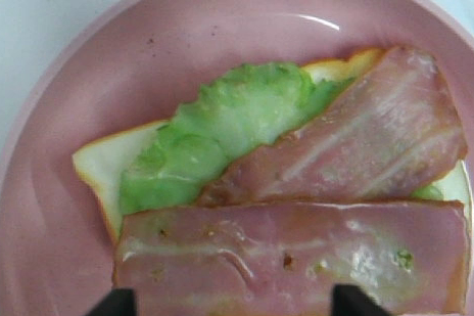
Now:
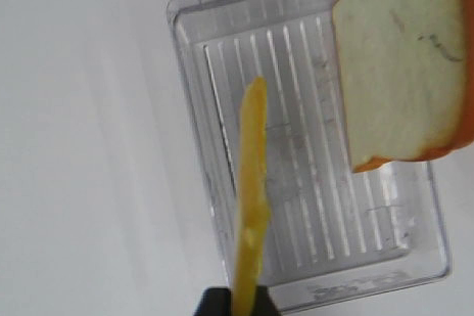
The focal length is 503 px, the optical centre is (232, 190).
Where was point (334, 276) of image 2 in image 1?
out of view
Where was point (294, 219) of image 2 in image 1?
out of view
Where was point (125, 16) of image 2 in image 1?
out of view
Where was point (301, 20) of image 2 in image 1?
out of view
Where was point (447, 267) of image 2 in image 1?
out of view
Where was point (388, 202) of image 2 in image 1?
out of view
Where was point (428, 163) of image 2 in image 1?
out of view
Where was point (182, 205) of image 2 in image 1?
out of view
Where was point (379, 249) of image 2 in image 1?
out of view
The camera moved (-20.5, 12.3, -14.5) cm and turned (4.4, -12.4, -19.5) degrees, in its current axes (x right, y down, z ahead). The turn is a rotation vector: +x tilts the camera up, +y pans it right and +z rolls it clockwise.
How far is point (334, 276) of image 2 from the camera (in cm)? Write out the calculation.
Same point in image 1: out of view, so can't triangulate
Depth by eye ~ 34.6 cm
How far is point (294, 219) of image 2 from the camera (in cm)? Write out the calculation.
Same point in image 1: out of view, so can't triangulate
Depth by eye ~ 34.6 cm
